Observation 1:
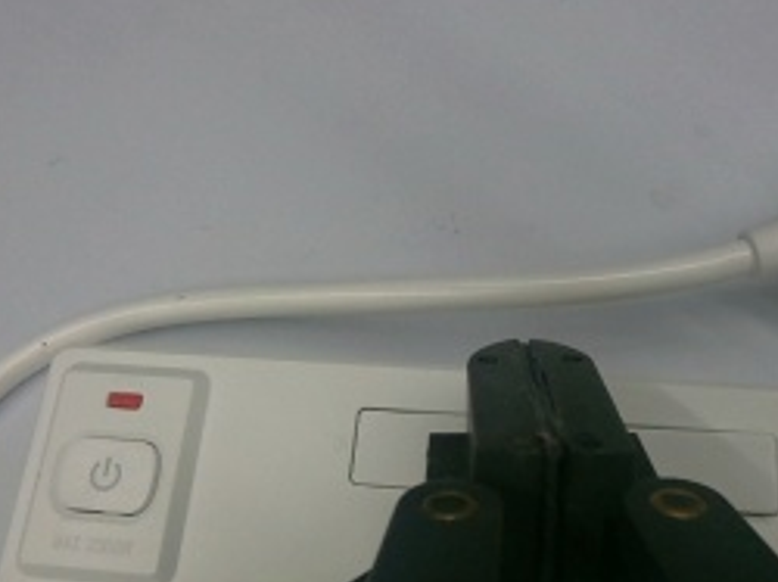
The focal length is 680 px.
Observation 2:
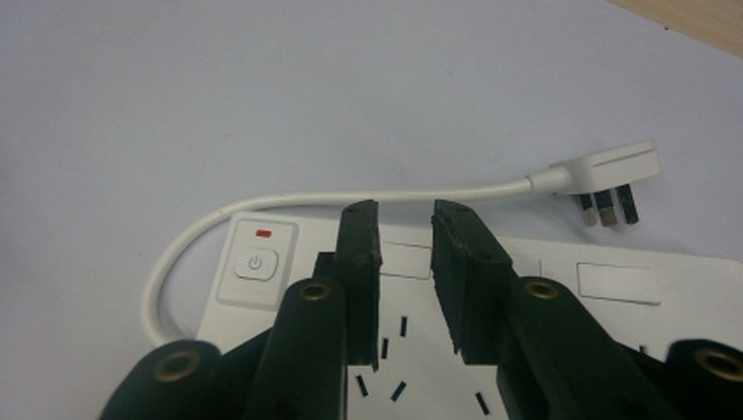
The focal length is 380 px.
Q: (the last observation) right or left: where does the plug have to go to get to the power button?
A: left
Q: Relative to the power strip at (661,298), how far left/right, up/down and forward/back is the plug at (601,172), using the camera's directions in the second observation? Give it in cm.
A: left: 1.4, up: 5.0, forward: 1.5
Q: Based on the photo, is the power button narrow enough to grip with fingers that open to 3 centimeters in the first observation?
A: Yes.
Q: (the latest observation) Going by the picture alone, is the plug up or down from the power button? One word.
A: up
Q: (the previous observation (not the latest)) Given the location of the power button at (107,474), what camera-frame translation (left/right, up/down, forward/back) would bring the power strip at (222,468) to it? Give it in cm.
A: left: 2.1, down: 0.1, forward: 0.0
